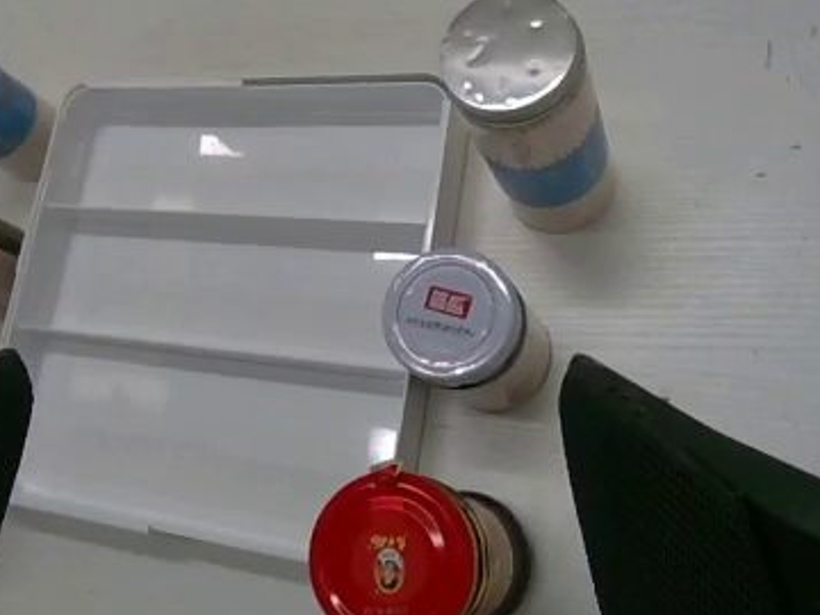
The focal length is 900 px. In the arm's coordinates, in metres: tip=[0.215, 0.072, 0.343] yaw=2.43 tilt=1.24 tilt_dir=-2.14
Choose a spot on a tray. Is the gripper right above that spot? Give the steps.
Tray: at (222, 233)
Going straight down, the gripper lands at: (578, 500)
Offset right in the picture ≈ -0.204 m
Offset up in the picture ≈ 0.168 m
Picture right, in the arm's axes = (cos(yaw), sin(yaw)) = (cos(2.43), sin(2.43)) = (-0.757, 0.653)
Picture up, in the arm's axes = (-sin(yaw), cos(yaw)) = (-0.653, -0.757)
Move = offset right × picture right + offset up × picture up = -0.204 × (-0.757, 0.653) + 0.168 × (-0.653, -0.757) = (0.045, -0.260) m
Goal = tip + move = (0.215, 0.072) + (0.045, -0.260) = (0.260, -0.188) m
Length of the move = √(0.045² + (-0.260)²) = 0.264 m
Lined up (within 0.02 m)? 0.264 ≥ 0.02, so no
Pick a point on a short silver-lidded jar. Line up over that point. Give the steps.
Short silver-lidded jar: at (515, 62)
Going straight down, the gripper lands at: (578, 500)
Offset right in the picture ≈ 0.010 m (measured in the arm's xy plane; from this camera angle, the point appears left of the landing spot)
Offset up in the picture ≈ 0.160 m
Picture right, in the arm's axes = (cos(yaw), sin(yaw)) = (cos(2.43), sin(2.43)) = (-0.757, 0.653)
Picture up, in the arm's axes = (-sin(yaw), cos(yaw)) = (-0.653, -0.757)
Move = offset right × picture right + offset up × picture up = 0.010 × (-0.757, 0.653) + 0.160 × (-0.653, -0.757) = (-0.112, -0.115) m
Goal = tip + move = (0.215, 0.072) + (-0.112, -0.115) = (0.103, -0.043) m
Length of the move = √((-0.112)² + (-0.115)²) = 0.161 m
Already lined up (within 0.02 m)? 0.161 ≥ 0.02, so no
